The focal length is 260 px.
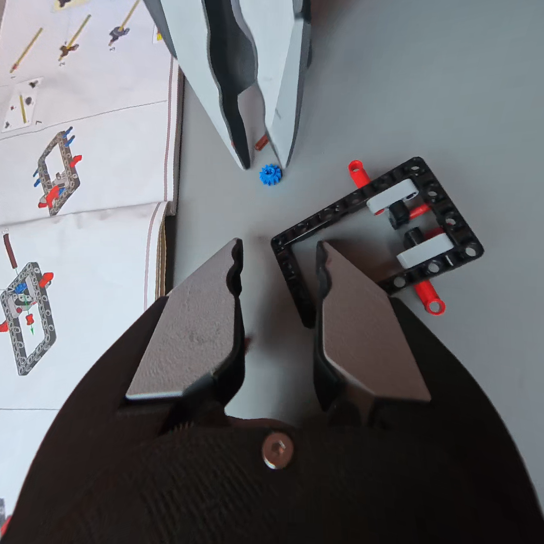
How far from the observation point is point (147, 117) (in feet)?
0.651

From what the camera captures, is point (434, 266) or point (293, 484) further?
point (434, 266)

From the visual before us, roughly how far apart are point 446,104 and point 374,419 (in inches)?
7.32

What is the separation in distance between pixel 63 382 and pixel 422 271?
21.2 centimetres

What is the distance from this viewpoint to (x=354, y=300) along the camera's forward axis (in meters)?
0.091

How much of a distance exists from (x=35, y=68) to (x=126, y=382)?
0.329 meters

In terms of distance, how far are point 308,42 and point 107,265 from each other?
0.547 feet

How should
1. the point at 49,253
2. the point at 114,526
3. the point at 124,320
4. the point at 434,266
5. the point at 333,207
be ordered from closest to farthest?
the point at 114,526 → the point at 434,266 → the point at 333,207 → the point at 124,320 → the point at 49,253

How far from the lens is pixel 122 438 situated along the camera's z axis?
57 mm

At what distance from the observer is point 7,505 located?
0.157 metres

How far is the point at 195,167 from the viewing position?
186 millimetres

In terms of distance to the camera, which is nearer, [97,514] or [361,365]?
[97,514]

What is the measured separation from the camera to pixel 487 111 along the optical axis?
149mm

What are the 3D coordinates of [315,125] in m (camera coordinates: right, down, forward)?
(0.029, -0.099, 0.172)

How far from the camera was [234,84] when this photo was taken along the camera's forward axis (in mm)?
152

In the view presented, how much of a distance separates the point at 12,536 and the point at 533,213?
21.3 centimetres

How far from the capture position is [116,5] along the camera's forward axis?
239 millimetres

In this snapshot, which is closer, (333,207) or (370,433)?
(370,433)

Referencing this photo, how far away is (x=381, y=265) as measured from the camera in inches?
5.65

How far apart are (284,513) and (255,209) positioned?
0.148 meters

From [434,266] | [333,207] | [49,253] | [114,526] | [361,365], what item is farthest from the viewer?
[49,253]

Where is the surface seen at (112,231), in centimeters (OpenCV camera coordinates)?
(-10.3, -2.7, 17.3)

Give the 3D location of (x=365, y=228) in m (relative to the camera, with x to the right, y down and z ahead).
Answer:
(0.055, -0.026, 0.150)
